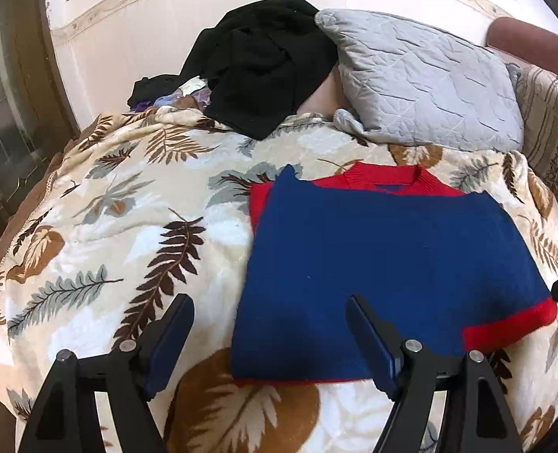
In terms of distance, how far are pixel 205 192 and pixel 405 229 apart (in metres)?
0.271

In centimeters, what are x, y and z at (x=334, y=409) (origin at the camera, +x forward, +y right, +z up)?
(14.6, 4.6, -14.3)

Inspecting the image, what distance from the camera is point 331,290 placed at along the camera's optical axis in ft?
0.672

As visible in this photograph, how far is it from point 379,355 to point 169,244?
0.831 feet

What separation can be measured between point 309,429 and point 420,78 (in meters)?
0.592

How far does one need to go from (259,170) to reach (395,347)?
0.340m

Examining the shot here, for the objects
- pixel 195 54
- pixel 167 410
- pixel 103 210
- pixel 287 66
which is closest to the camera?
pixel 167 410

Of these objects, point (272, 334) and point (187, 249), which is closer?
point (272, 334)

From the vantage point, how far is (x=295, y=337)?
0.584ft

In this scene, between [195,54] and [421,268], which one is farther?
[195,54]

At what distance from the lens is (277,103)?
47.9 centimetres

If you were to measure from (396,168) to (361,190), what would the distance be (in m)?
0.101

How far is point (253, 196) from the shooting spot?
11.59 inches

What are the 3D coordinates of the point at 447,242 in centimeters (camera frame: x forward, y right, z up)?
(23.5, 20.1, -1.8)

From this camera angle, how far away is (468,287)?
0.191 m

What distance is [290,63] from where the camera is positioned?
452 millimetres

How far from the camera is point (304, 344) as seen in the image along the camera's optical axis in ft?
0.576

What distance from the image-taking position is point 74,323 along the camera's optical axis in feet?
0.590

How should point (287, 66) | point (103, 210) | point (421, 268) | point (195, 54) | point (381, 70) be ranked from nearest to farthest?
point (421, 268) → point (103, 210) → point (381, 70) → point (287, 66) → point (195, 54)

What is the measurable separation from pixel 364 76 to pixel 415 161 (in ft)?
0.632

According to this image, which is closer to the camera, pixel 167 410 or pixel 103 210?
pixel 167 410

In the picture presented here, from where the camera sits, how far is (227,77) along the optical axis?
0.479 m

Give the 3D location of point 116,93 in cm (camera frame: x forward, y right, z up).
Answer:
(76.6, -71.0, 60.2)
